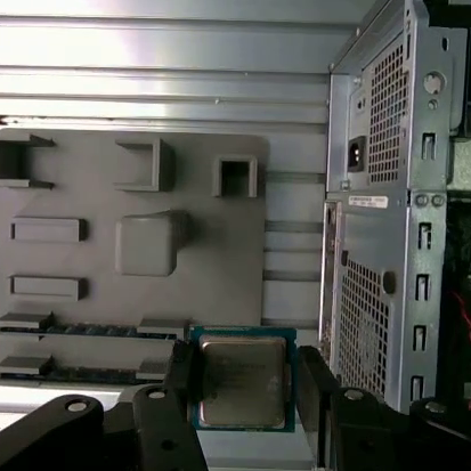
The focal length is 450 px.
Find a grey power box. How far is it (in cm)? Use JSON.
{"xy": [129, 233], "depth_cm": 22.0}
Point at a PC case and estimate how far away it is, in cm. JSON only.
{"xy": [463, 89], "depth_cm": 19.0}
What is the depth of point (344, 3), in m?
0.353
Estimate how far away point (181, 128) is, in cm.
36.3
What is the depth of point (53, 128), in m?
0.366
